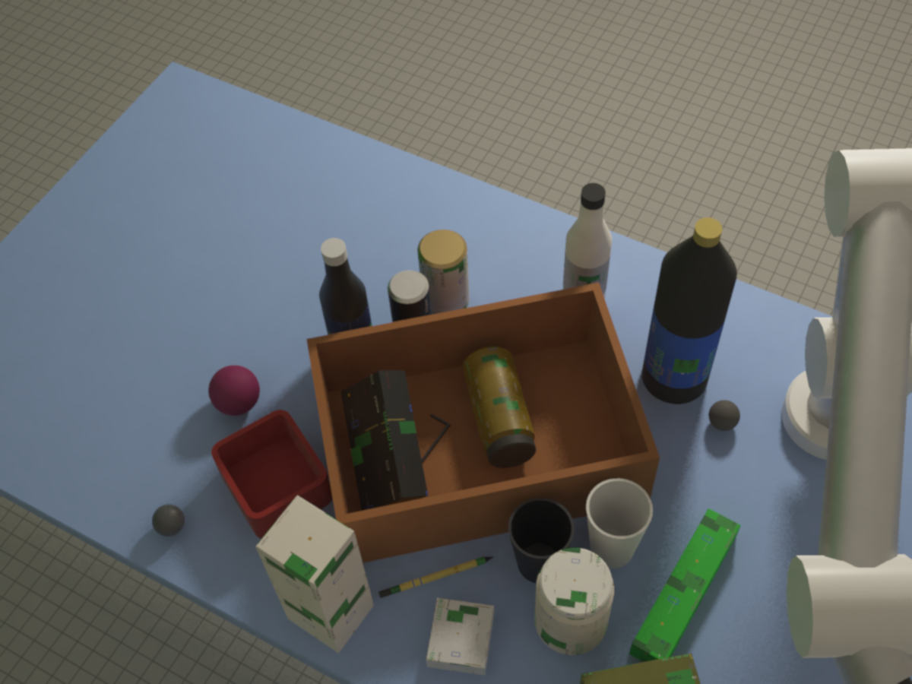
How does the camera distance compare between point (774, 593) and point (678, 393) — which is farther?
point (678, 393)

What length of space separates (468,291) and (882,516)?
66.5 centimetres

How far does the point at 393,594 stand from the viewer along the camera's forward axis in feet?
4.540

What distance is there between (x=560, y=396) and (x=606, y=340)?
113mm

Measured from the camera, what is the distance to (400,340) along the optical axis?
1.477m

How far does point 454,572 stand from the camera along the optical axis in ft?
4.560

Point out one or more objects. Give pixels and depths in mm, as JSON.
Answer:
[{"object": "jar", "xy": [499, 406], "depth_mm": 1442}, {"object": "bottle", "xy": [688, 315], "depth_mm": 1348}]

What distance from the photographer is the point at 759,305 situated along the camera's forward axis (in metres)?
1.597

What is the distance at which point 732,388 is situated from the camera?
60.02 inches

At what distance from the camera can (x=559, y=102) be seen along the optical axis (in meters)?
2.856

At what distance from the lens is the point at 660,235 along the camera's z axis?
2612 mm

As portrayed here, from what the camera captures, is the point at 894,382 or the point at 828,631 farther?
the point at 894,382

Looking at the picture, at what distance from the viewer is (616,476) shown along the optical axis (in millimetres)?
1354

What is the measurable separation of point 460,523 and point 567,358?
0.304 metres

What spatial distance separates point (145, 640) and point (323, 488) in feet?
2.976

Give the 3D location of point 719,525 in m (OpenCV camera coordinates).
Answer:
(0.315, 0.220, 1.380)

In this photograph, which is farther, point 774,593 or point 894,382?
point 774,593

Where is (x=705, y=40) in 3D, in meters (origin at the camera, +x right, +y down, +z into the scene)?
(0.641, -0.773, 2.958)
